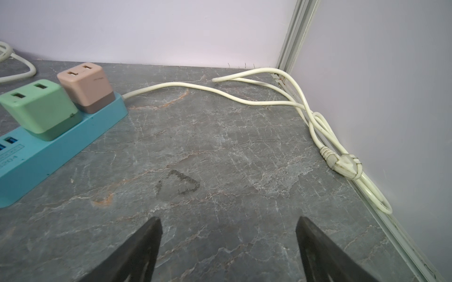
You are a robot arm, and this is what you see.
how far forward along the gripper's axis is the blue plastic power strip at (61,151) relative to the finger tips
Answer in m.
It's 0.09 m.
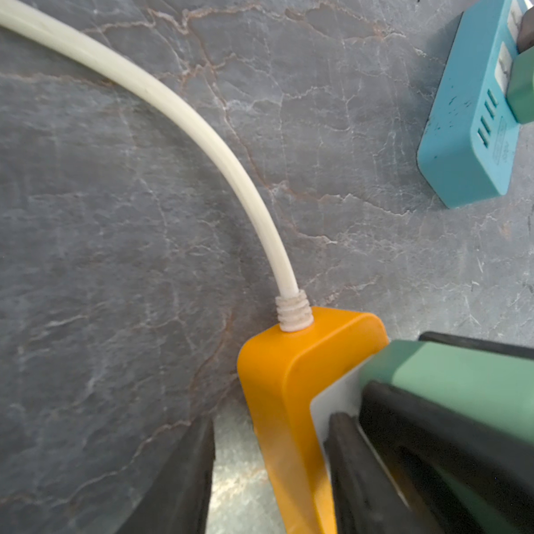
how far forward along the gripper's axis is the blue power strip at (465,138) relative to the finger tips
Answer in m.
It's 0.11 m.
